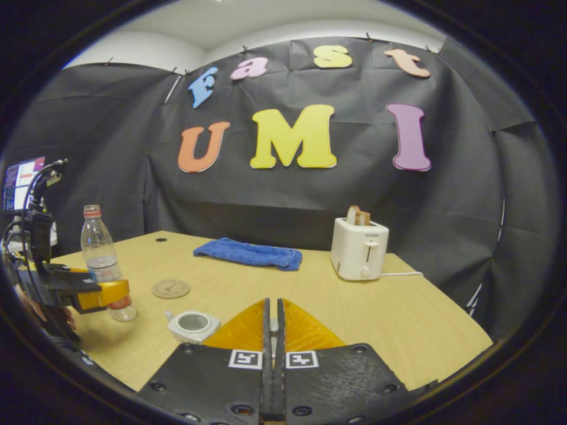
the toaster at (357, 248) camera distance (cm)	42.6
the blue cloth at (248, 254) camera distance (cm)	58.8
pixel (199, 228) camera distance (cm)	83.6
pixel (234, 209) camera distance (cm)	77.0
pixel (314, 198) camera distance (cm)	67.1
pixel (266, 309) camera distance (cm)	12.1
